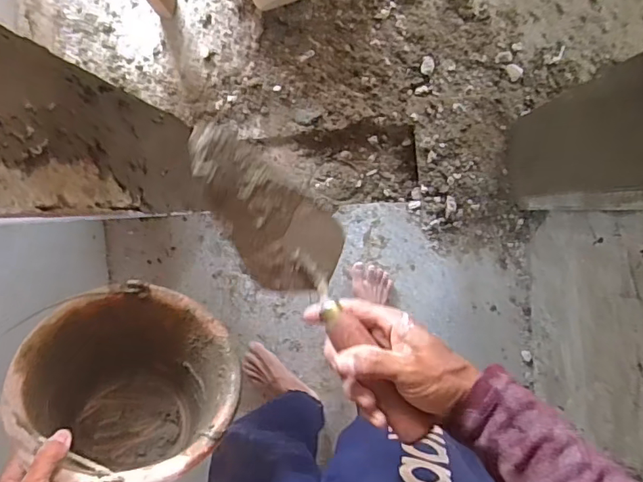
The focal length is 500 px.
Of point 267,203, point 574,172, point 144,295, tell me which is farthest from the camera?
point 574,172

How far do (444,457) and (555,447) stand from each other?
0.779 ft

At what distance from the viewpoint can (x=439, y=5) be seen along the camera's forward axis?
44.87 inches

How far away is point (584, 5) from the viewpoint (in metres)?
1.091

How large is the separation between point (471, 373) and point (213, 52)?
105.0 cm

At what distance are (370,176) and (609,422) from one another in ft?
2.259

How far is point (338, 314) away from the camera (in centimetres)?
41.4

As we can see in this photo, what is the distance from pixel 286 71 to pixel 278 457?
2.788ft

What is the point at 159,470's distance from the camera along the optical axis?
512mm

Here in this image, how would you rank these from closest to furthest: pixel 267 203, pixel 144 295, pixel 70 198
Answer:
pixel 267 203 → pixel 70 198 → pixel 144 295

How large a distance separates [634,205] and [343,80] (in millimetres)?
676

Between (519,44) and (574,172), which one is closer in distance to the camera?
(574,172)

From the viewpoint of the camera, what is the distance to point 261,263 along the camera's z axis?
455 millimetres

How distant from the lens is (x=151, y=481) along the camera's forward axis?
505 mm

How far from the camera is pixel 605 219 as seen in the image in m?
0.803

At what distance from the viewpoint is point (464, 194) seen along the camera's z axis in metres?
1.161

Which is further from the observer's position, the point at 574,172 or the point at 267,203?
the point at 574,172

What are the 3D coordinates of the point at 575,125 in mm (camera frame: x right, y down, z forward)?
(405, -186, 816)

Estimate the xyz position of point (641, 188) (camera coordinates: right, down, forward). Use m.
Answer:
(0.417, -0.068, 0.670)

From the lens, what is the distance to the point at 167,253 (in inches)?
49.99

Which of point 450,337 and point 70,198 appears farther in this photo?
point 450,337

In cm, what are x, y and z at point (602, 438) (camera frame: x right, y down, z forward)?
(47.3, 33.3, 86.2)

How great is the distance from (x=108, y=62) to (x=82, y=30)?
0.332 ft
